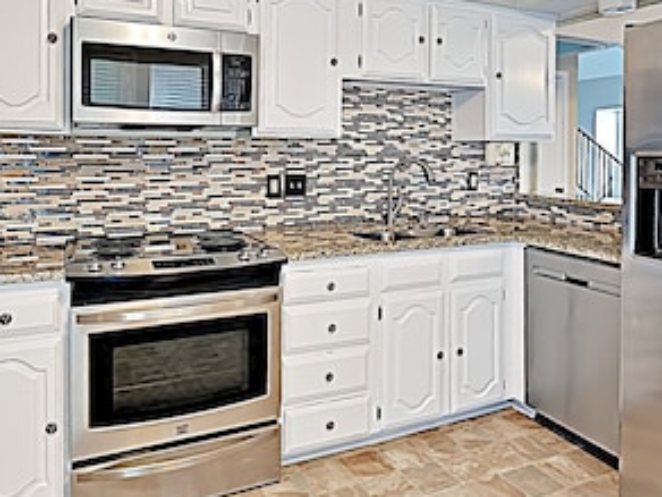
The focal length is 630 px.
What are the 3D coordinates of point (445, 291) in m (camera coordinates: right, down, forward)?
(0.54, 0.18, 3.06)

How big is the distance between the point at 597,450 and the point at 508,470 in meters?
0.45

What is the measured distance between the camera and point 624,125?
7.31ft

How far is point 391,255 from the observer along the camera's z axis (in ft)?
9.45

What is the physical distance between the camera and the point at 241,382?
2.57 meters

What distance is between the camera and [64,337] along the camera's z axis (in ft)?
7.35

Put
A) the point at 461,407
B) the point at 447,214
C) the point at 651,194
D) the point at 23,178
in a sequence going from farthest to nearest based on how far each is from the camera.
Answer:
the point at 447,214 → the point at 461,407 → the point at 23,178 → the point at 651,194

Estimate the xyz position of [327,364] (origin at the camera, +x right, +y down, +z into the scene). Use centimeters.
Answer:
(-2, 47, 280)

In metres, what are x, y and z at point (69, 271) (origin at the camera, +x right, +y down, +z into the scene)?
(-0.91, 0.07, 2.19)

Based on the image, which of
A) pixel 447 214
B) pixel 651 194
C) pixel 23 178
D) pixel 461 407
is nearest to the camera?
pixel 651 194

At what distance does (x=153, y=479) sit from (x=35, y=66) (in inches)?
63.4

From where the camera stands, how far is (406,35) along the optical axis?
3.13m

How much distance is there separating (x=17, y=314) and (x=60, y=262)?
0.86ft

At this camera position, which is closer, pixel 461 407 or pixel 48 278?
pixel 48 278

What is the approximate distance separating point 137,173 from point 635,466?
91.1 inches

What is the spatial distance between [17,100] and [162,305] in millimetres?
962

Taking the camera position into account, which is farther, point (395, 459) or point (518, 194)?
point (518, 194)

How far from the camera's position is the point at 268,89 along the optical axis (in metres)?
2.78

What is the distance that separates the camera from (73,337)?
223 cm

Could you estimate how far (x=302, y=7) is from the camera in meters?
2.82

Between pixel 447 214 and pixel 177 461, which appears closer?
pixel 177 461

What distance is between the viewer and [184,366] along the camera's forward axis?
2435mm

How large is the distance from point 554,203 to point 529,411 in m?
1.18
